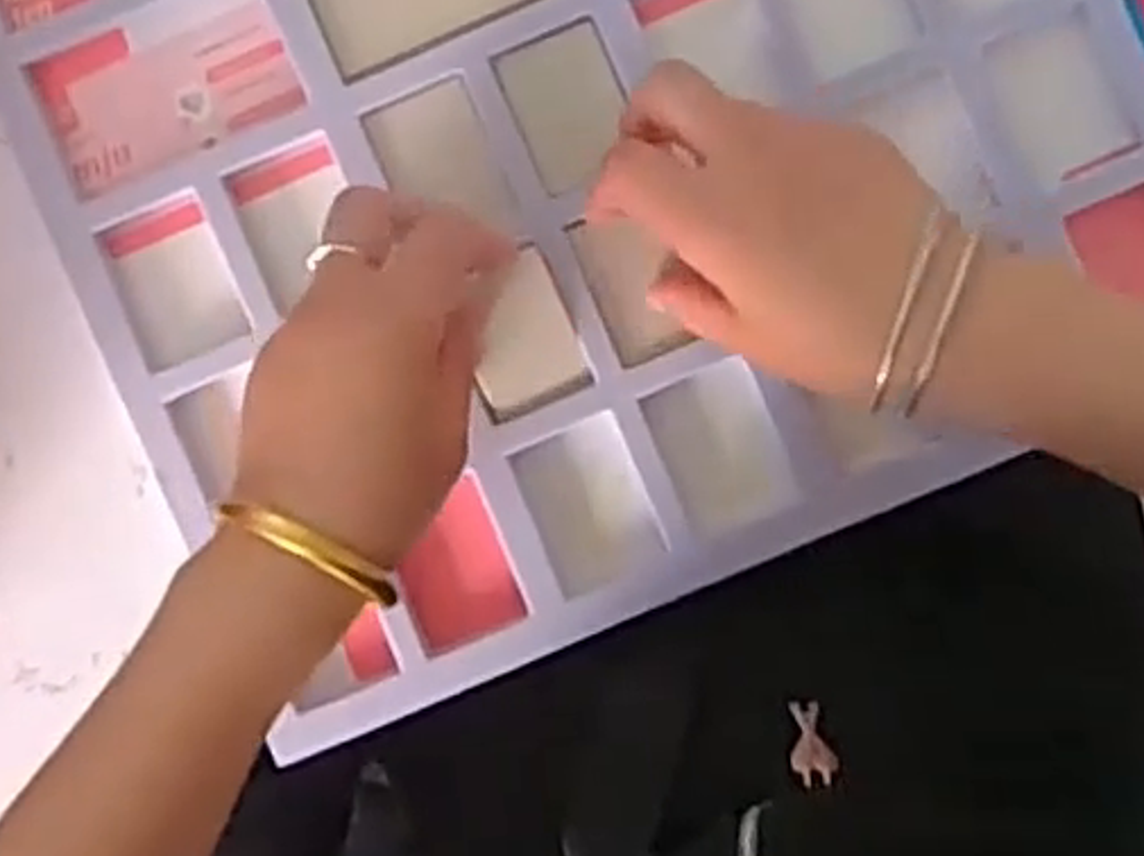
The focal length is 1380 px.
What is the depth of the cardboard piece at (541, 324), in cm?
48.4
